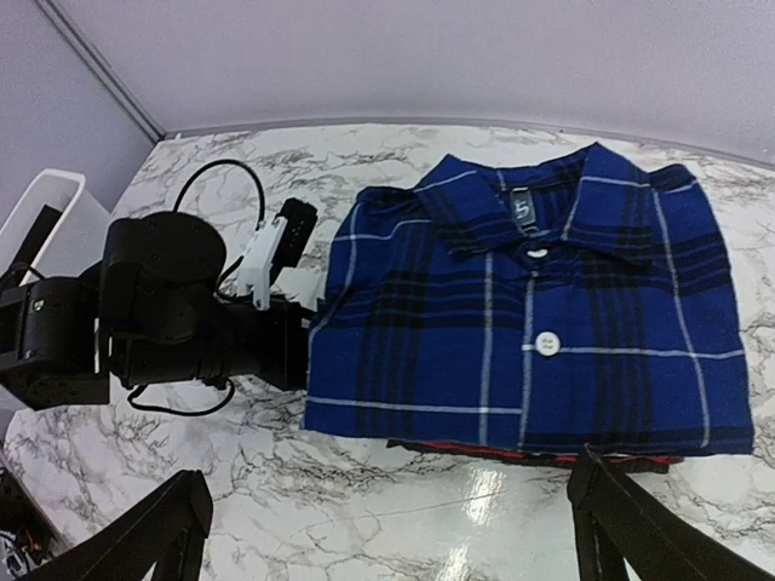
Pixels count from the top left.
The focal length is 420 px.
(1) what is distance of the blue shirt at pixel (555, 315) to the camera
Solution: about 228 mm
(2) Side offset from my fingertips to the blue shirt?
Solution: right by 103 mm
